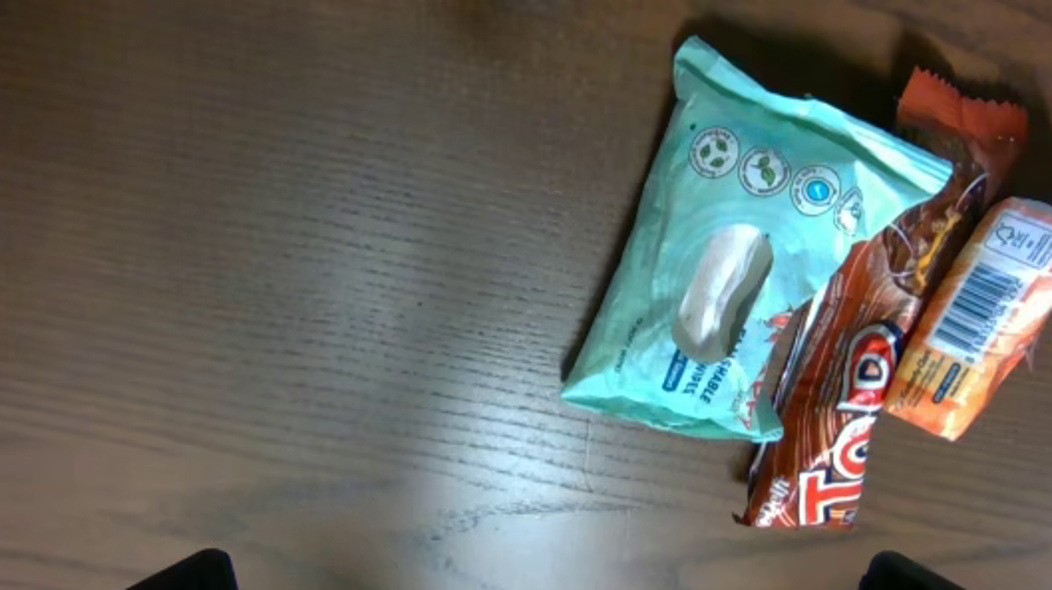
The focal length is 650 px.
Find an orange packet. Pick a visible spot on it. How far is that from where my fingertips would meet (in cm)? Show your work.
Where the fingertips would meet: pixel (538, 587), depth ≈ 9.5 cm
Orange packet: pixel (1029, 249), depth ≈ 19.8 cm
Forward = object depth − fingertip depth = 19.8 − 9.5 = 10.3 cm
Right of the fingertips ≈ 15.1 cm
Down from the fingertips ≈ -6.8 cm
Total distance = √(forward² + right² + down²) = √(10.3² + 15.1² + (-6.8)²) = 19.5 cm
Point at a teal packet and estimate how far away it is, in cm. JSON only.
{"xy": [782, 179], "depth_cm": 17.9}
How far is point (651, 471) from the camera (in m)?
0.273
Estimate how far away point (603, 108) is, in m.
0.203
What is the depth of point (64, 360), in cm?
24.0
